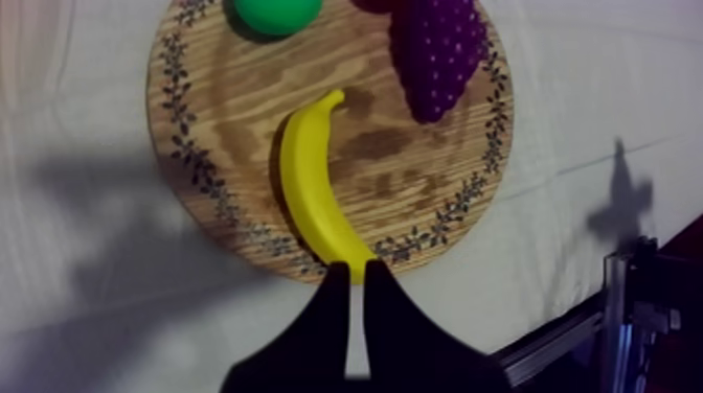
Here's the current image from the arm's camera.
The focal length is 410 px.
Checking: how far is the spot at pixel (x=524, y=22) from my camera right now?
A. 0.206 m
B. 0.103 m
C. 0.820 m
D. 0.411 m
D. 0.411 m
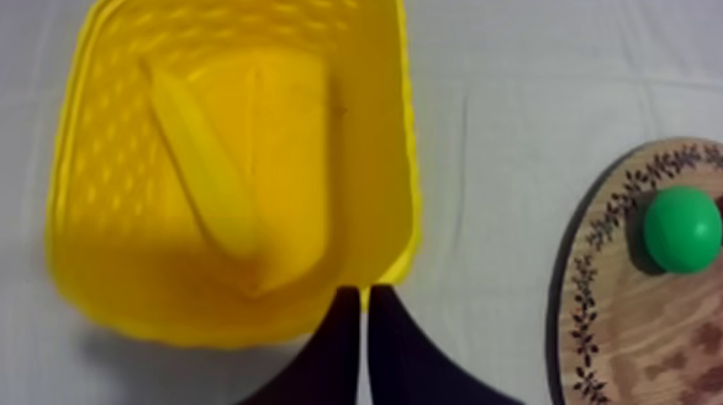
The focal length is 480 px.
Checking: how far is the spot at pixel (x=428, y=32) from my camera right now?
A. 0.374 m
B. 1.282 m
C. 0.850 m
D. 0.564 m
A. 0.374 m
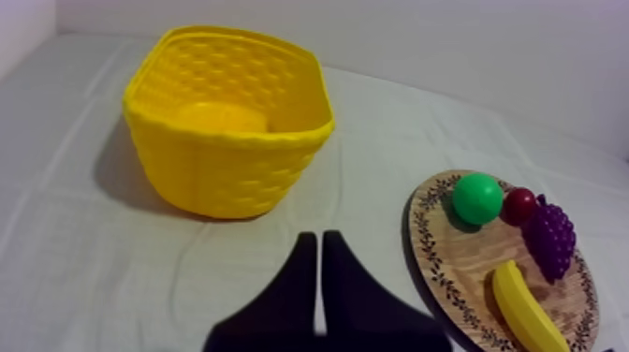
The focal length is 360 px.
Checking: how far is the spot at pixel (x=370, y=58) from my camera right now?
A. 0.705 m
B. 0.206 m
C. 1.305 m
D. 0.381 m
A. 0.705 m
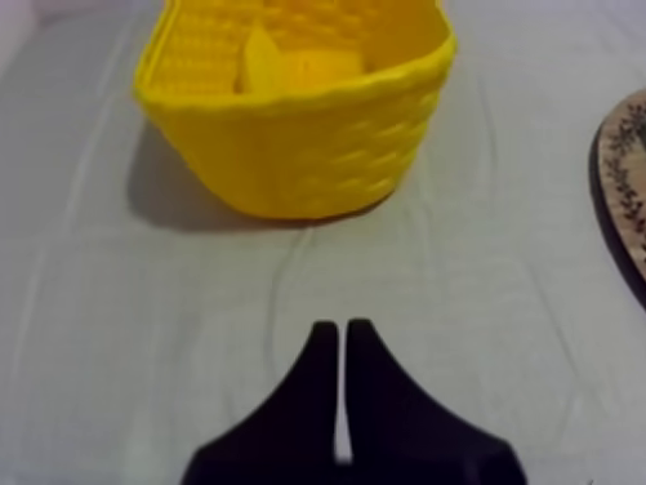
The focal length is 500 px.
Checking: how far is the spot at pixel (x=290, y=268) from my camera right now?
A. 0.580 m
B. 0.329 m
B. 0.329 m
